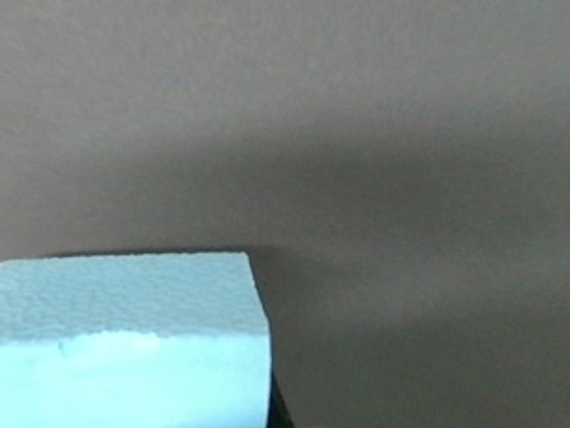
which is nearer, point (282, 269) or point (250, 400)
Point (250, 400)
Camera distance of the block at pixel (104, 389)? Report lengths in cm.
12.1 cm
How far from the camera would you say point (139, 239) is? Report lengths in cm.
18.7 cm
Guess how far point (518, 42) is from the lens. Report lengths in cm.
18.5 cm
